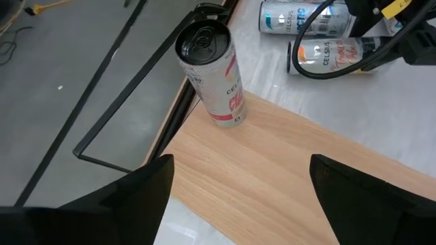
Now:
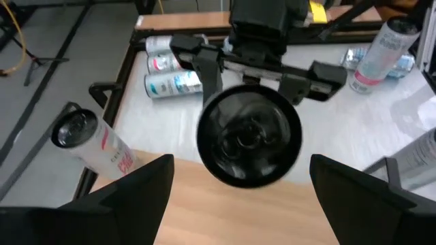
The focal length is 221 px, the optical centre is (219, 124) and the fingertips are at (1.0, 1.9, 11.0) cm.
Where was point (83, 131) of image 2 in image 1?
[212, 47]
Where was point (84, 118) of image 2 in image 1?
[213, 33]
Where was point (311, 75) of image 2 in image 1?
out of view
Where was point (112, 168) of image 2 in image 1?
[223, 101]
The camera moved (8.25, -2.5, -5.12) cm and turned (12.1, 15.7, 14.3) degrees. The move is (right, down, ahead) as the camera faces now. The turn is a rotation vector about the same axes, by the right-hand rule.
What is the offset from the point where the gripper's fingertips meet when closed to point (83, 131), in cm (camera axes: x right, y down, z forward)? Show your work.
Match in image 1: (212, 47)
Lens distortion: small
Without the rotation = (212, 47) rotated by (-12.1, -15.7, -14.3) degrees = (138, 105)
Disparity in x = 138 - 83 = 55 px
Pixels from centre = 138 - 219 = -81 px
Depth = (focal length * move right - pixels from centre * move ahead) / disparity = (221 * 8.25 - (-81) * (-5.12)) / 55 = (1823.25 - 414.72) / 55 = 1408.53 / 55 = 25.6 cm
Right of the camera ~ -16.0 cm
Down from the camera ~ 0.8 cm
Offset = (right, down, depth) - fingertips = (-16.0, 0.8, 25.6) - (1.0, 1.9, 11.0) = (-17.0, -1.1, 14.6) cm
Between the fingers? no
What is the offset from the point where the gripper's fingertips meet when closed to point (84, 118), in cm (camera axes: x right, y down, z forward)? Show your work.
Match in image 1: (213, 33)
Lens distortion: small
Without the rotation = (213, 33) rotated by (-12.1, -15.7, -14.3) degrees = (136, 92)
Disparity in x = 136 - 84 = 52 px
Pixels from centre = 136 - 219 = -83 px
Depth = (focal length * move right - pixels from centre * move ahead) / disparity = (221 * 8.25 - (-83) * (-5.12)) / 52 = (1823.25 - 424.96) / 52 = 1398.29 / 52 = 26.9 cm
Right of the camera ~ -16.6 cm
Down from the camera ~ -0.7 cm
Offset = (right, down, depth) - fingertips = (-16.6, -0.7, 26.9) - (1.0, 1.9, 11.0) = (-17.6, -2.6, 15.9) cm
Between the fingers? no
